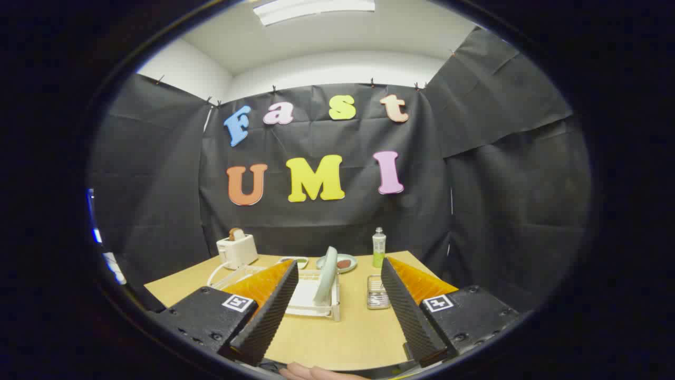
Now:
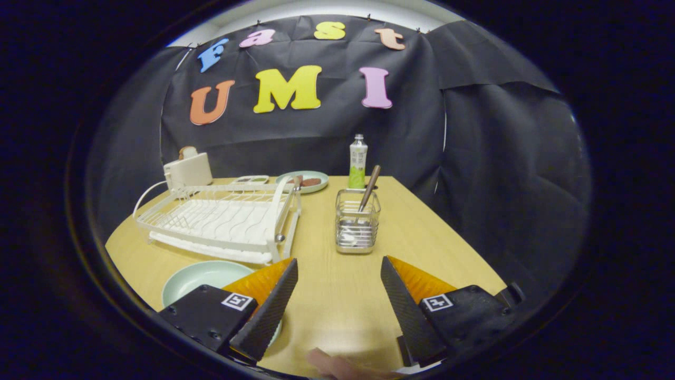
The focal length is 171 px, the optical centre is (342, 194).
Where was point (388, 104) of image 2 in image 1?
[400, 188]
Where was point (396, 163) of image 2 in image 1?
[411, 237]
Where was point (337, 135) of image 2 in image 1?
[360, 223]
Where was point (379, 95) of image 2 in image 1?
[392, 180]
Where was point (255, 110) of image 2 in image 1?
[290, 199]
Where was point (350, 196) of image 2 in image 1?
[376, 278]
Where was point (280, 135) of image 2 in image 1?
[314, 222]
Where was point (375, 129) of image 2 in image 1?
[392, 213]
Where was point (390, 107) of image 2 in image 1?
[402, 190]
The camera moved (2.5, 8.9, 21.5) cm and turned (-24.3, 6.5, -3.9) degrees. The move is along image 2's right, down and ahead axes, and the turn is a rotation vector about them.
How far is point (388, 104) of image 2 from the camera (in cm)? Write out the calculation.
Same point in image 1: (400, 188)
Lens distortion: too large to triangulate
Depth by eye ≈ 74.6 cm
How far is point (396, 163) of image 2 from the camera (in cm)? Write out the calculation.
Same point in image 1: (411, 237)
Lens distortion: too large to triangulate
Depth by eye ≈ 87.8 cm
